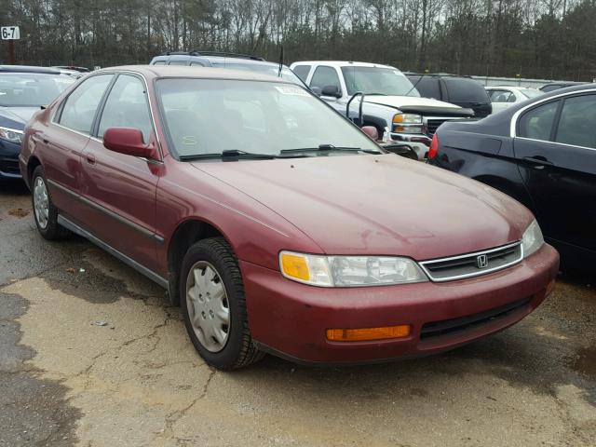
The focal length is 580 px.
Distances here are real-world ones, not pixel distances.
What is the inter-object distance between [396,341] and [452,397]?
0.59 meters

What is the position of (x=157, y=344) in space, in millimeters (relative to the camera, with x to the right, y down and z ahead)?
(-807, 695, 3352)

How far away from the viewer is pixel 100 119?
4270 millimetres

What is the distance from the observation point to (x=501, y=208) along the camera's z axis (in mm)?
3207

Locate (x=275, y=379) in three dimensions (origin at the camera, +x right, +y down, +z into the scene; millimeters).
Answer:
(-117, 797, 2973)

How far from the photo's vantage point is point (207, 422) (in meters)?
2.60

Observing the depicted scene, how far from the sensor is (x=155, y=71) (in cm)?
398

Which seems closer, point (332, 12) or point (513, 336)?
point (513, 336)

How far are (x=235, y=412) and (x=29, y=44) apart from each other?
136 feet

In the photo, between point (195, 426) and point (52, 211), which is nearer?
point (195, 426)

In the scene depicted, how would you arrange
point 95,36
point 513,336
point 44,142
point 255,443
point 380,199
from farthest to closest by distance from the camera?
point 95,36 → point 44,142 → point 513,336 → point 380,199 → point 255,443

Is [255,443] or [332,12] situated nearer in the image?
[255,443]

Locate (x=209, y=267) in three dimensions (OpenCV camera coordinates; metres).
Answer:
(-0.45, 0.23, 2.97)

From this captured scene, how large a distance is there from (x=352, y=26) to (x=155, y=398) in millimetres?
44111

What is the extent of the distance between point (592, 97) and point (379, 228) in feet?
8.36

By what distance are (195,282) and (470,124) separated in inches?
120

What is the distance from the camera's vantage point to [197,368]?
307 centimetres

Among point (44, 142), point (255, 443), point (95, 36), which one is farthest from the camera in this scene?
point (95, 36)

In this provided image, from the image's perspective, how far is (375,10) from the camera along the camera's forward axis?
4400 centimetres

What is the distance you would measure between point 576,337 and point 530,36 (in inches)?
1621

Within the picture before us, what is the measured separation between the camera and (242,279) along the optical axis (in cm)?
271

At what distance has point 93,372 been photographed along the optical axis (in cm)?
302

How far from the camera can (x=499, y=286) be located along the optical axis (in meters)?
2.72
